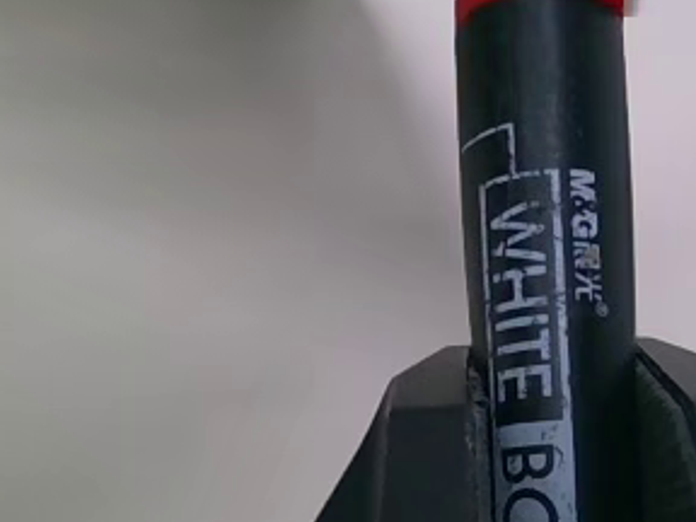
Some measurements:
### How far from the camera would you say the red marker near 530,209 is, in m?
0.086 m

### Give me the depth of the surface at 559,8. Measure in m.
0.090 m

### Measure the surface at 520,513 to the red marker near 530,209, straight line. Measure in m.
0.027 m

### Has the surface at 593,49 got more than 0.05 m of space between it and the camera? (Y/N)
Y

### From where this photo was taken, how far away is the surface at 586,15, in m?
0.091 m

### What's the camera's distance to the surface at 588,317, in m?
0.083 m

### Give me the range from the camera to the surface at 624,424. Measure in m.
0.082 m

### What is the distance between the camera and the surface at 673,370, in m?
0.080 m

